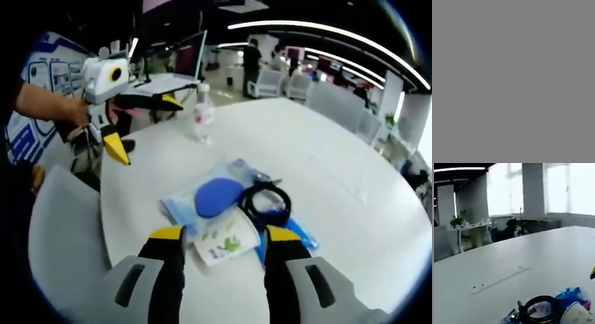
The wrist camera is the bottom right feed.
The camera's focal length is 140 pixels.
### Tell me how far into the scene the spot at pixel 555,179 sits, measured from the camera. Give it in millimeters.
2649 mm

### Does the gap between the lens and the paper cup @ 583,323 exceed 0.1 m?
yes

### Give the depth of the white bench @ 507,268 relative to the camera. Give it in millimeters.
627 mm

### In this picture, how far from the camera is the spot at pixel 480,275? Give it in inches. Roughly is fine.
23 in

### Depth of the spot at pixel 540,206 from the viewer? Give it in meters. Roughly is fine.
2.97 m

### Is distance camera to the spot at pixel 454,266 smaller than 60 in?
yes

